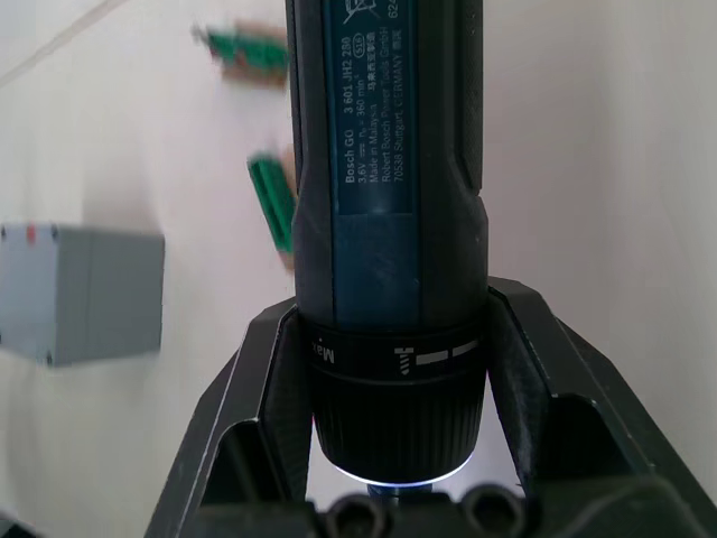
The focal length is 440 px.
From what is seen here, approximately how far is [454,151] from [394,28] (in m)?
0.020

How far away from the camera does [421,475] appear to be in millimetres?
83

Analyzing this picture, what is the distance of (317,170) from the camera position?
0.235 feet

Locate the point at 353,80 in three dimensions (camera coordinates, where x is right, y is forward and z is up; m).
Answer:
(-0.001, 0.066, 0.029)

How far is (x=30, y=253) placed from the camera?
0.756 feet

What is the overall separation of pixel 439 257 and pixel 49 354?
22.6 centimetres

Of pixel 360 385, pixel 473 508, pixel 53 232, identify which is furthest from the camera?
pixel 53 232

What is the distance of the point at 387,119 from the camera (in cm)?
6.7

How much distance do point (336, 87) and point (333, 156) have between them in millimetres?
10

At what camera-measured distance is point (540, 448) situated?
6.3cm

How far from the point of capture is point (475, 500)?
56 mm

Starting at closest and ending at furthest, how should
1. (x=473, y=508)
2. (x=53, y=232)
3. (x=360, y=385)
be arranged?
1. (x=473, y=508)
2. (x=360, y=385)
3. (x=53, y=232)

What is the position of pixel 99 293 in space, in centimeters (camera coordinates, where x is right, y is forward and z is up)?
(-14.0, 23.3, -1.3)

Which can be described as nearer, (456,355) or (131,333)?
(456,355)

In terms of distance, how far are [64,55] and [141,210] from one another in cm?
16.5

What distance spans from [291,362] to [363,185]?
0.032 meters

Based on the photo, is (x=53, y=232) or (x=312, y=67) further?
(x=53, y=232)

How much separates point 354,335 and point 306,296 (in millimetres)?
12

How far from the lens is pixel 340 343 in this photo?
76 mm

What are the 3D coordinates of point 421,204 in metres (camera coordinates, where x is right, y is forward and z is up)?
(0.010, 0.069, 0.010)

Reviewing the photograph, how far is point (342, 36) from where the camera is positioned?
0.065 m

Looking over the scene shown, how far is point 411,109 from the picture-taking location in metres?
0.066

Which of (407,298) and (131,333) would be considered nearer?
(407,298)
